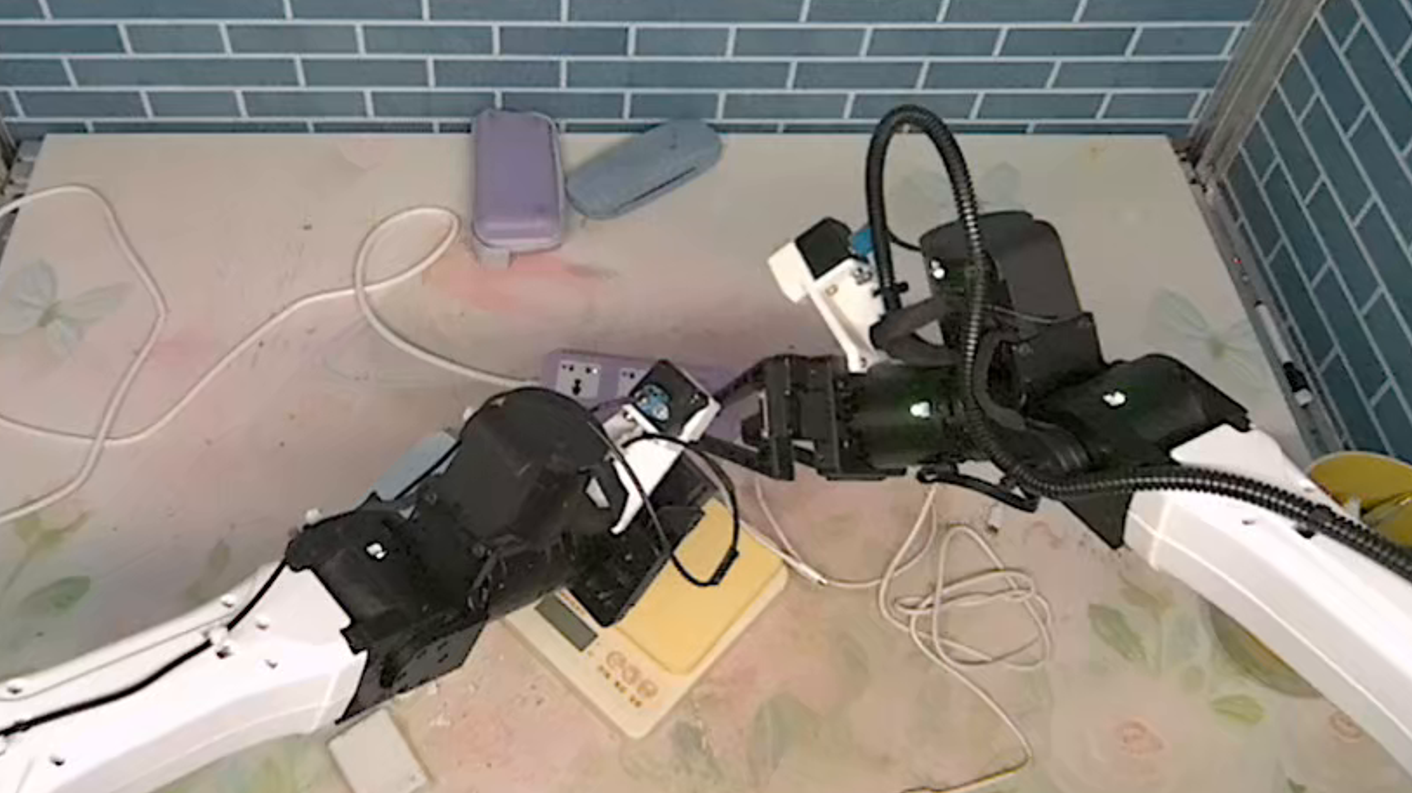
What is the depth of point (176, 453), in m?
1.022
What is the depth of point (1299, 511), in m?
0.522
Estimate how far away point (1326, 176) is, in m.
1.107
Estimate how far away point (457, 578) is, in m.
0.610
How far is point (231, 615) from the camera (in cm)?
53.7
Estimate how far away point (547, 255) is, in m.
1.136
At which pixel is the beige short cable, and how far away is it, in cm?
(1011, 771), 86.0 cm
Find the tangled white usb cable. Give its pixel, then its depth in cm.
(976, 609), 93.1 cm
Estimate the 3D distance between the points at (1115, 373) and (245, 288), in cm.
75.4
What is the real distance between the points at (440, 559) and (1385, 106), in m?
0.876
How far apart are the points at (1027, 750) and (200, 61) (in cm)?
89.5
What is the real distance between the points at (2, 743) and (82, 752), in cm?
2.8
